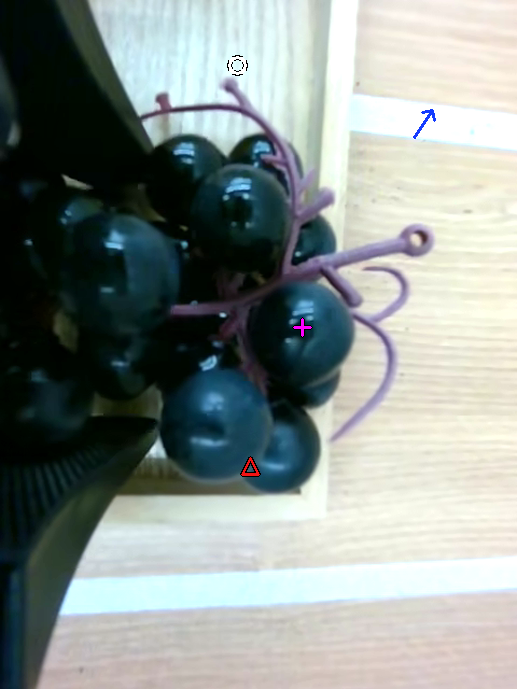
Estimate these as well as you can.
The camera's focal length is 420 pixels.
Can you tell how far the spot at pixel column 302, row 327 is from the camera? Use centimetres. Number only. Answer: 7.6
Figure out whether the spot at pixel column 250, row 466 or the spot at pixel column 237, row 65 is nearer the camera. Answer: spot at pixel column 250, row 466
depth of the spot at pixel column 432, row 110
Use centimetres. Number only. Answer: 14.3
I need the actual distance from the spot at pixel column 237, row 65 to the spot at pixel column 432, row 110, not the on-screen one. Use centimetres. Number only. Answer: 6.9
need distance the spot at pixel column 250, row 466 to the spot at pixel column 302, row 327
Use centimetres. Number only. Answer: 2.8
